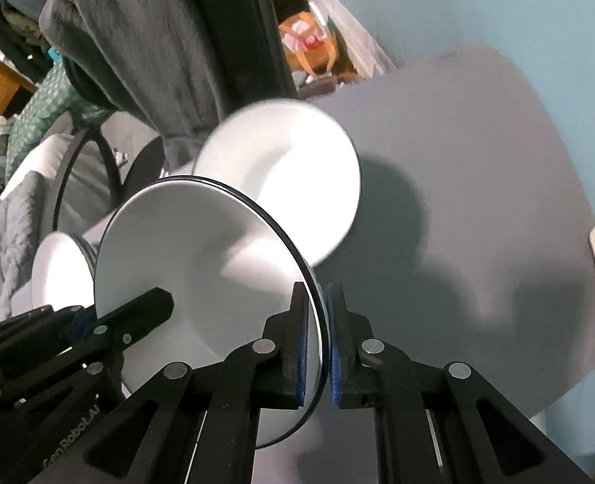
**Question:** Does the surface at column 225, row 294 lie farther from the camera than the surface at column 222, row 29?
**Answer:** no

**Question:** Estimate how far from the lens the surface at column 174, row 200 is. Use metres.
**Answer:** 0.121 m

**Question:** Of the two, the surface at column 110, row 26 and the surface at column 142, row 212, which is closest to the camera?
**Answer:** the surface at column 142, row 212

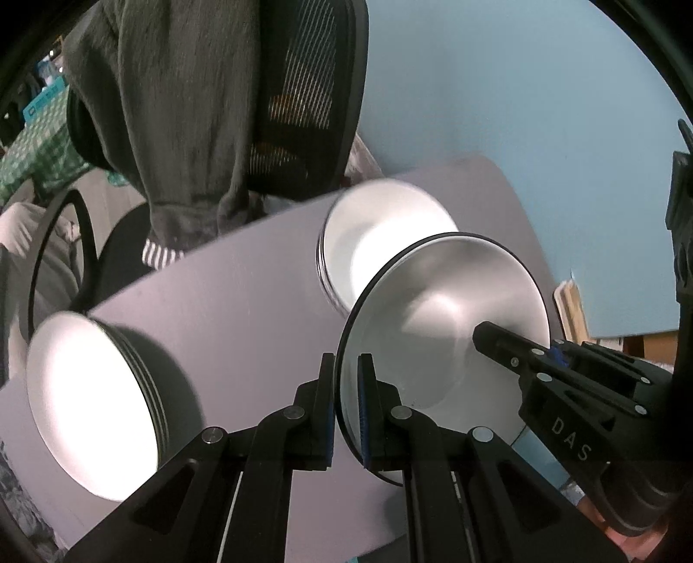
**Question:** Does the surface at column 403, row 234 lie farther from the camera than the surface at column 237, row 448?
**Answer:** yes

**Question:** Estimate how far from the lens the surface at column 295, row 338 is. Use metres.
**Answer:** 0.209 m

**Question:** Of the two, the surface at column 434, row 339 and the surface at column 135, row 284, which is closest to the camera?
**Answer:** the surface at column 434, row 339

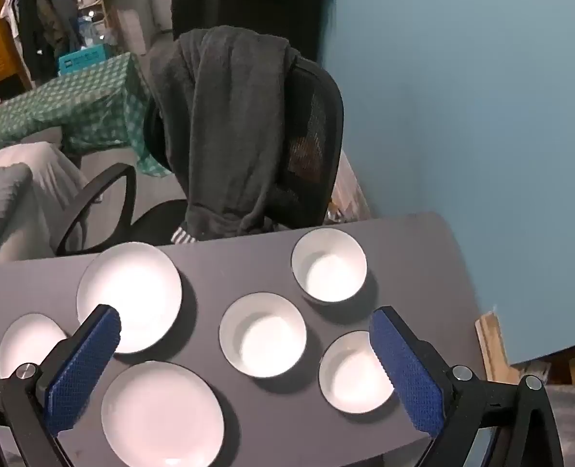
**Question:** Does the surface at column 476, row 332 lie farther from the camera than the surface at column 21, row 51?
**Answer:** no

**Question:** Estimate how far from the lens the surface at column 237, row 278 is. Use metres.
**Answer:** 0.430 m

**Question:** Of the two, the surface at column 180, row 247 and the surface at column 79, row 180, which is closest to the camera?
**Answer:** the surface at column 180, row 247

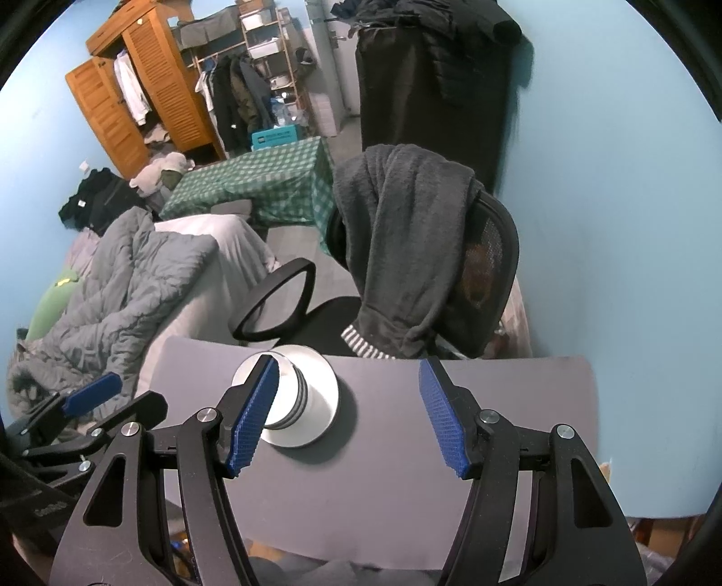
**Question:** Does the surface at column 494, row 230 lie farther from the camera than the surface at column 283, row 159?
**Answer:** no

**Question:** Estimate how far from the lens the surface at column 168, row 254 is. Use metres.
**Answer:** 0.967 m

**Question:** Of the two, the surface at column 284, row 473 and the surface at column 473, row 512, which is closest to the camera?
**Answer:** the surface at column 473, row 512

